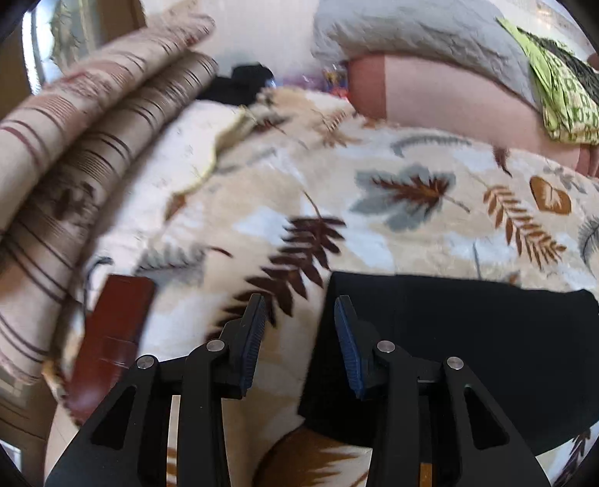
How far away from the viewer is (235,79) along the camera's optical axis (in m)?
0.500

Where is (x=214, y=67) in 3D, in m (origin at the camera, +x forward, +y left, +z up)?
(0.446, 0.212, 0.440)

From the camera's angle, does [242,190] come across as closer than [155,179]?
Yes

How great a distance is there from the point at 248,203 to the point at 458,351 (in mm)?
206

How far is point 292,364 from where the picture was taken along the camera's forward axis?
0.493ft

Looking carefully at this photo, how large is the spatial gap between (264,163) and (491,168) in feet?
1.226

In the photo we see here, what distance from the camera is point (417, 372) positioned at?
0.061 meters

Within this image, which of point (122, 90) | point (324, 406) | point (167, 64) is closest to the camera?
point (324, 406)

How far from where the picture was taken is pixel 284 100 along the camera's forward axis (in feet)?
1.613

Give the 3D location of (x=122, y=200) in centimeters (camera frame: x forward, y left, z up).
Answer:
(26.0, 24.6, 6.1)

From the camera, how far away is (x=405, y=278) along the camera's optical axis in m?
0.156

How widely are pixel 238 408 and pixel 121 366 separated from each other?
0.115m

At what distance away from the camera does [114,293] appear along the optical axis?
0.183 m

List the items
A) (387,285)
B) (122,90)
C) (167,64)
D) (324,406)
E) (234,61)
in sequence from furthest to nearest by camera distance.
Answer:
(234,61) > (167,64) > (122,90) > (387,285) > (324,406)

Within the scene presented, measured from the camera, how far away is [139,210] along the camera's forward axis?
0.860ft

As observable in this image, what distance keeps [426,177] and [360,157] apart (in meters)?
0.104

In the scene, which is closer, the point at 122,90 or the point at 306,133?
the point at 122,90

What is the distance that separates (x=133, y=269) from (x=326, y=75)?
557mm

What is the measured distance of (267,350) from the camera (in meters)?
0.156

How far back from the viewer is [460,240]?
19.4 cm

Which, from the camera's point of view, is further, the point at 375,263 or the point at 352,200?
the point at 352,200

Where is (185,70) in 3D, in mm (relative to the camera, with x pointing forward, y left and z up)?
(350, 233, 356)

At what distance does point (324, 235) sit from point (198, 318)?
5.44 inches
